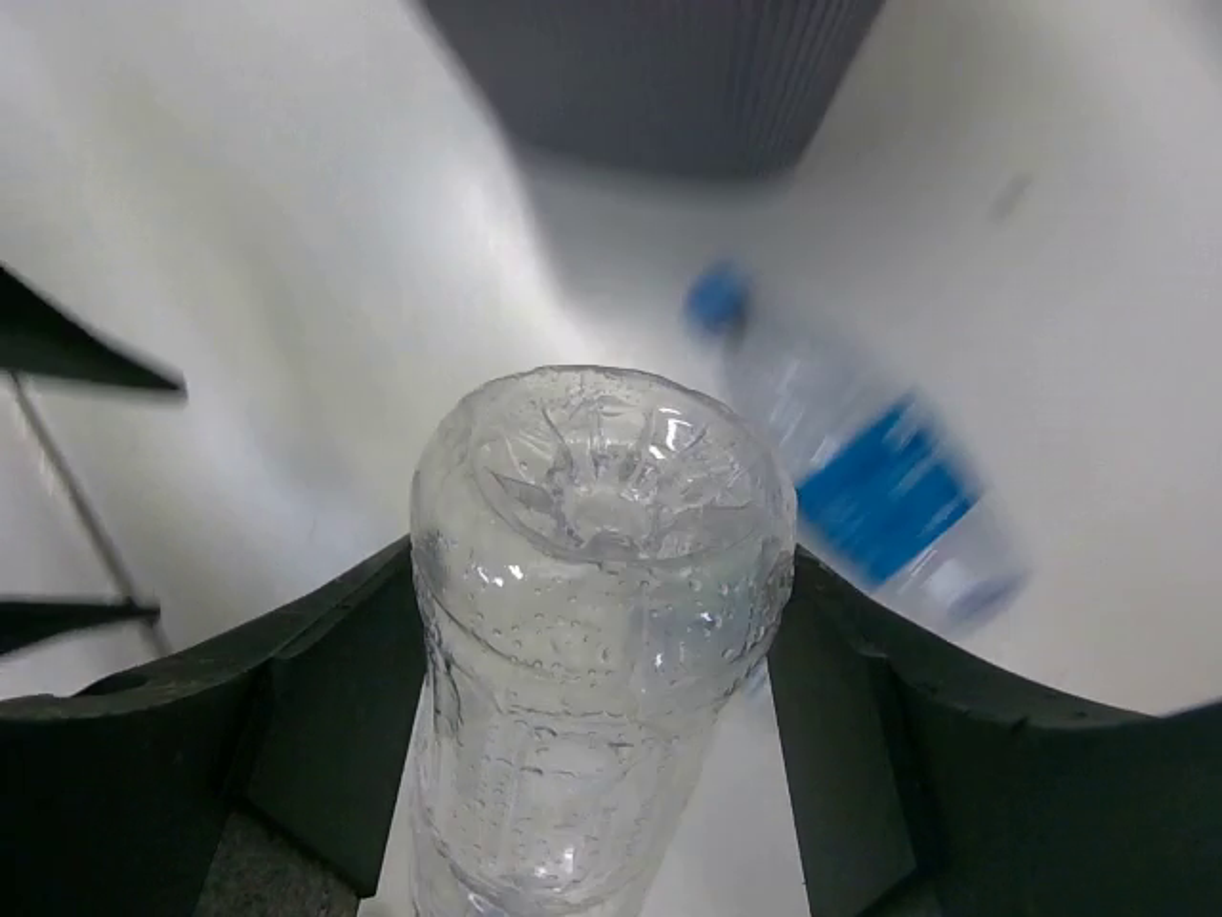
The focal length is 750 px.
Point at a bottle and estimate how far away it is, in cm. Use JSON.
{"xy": [892, 507], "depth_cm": 35.4}
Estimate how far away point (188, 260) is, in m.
0.440
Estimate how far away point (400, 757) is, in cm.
12.2
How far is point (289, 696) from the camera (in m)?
0.082
